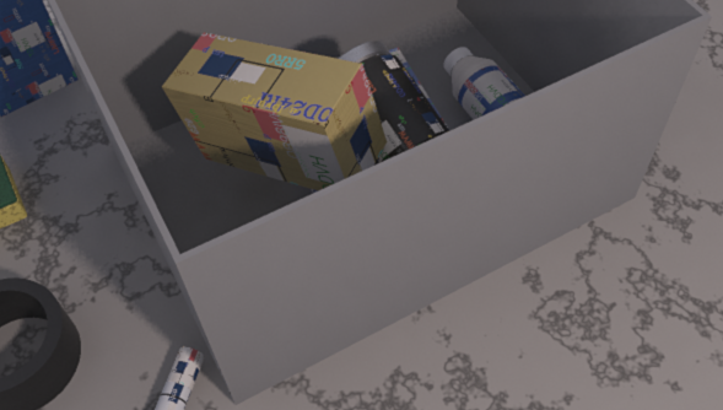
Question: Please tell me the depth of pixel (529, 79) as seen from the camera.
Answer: 81.7 centimetres.

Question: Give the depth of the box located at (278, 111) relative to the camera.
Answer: 59.4 centimetres.

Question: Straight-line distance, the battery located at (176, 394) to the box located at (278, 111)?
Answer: 23.2 centimetres.

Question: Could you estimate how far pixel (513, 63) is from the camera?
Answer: 83.2 centimetres.

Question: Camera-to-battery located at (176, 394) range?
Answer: 63.0 centimetres.

